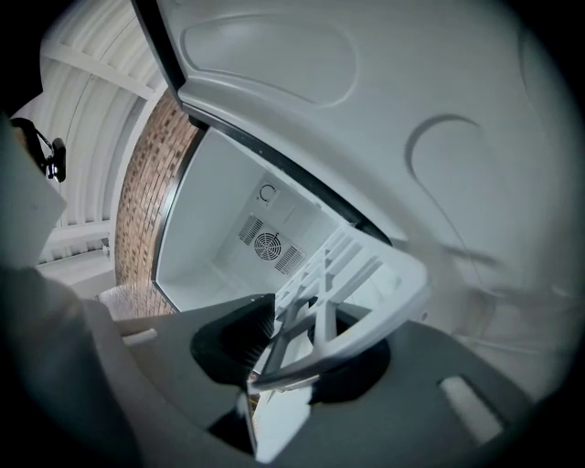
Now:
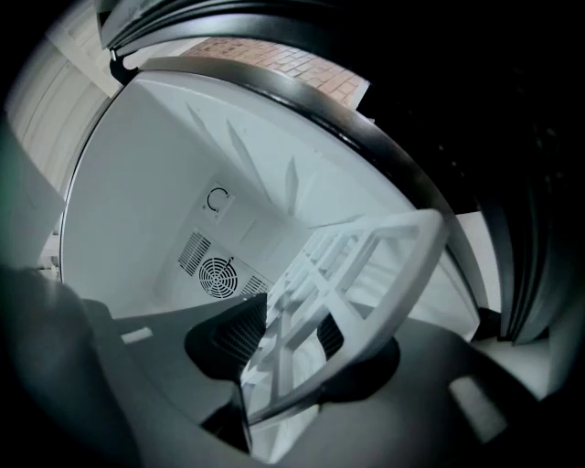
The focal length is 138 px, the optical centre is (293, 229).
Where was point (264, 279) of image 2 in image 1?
[299, 248]
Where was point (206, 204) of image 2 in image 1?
[259, 196]
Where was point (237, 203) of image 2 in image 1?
[281, 195]
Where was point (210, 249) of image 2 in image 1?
[262, 226]
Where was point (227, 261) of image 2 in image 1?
[274, 235]
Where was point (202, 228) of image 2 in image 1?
[256, 212]
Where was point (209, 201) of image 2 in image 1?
[261, 194]
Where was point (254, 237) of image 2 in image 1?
[293, 219]
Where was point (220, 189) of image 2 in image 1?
[269, 186]
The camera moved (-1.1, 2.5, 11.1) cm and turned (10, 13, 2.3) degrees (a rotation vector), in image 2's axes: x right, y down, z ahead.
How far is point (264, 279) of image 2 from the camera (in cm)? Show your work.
Match in image 1: (299, 248)
Lens distortion: small
Without the rotation = (299, 248) rotated by (-10, -13, -2.3) degrees = (268, 274)
Disparity in y = 274 - 279 = -5 px, too small to triangulate
Depth: about 24.9 cm
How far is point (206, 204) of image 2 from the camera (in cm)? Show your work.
Match in image 1: (259, 196)
Lens distortion: too large to triangulate
Depth: about 24.3 cm
